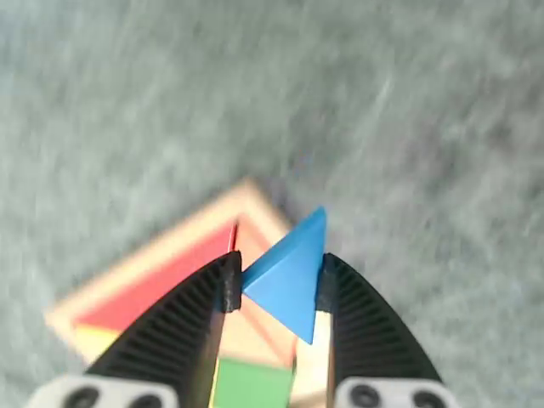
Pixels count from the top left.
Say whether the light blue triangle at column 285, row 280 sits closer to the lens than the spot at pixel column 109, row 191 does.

Yes

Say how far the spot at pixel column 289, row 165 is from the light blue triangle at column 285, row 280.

Around 2.3 inches

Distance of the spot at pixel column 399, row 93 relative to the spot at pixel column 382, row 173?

Around 1.2 inches

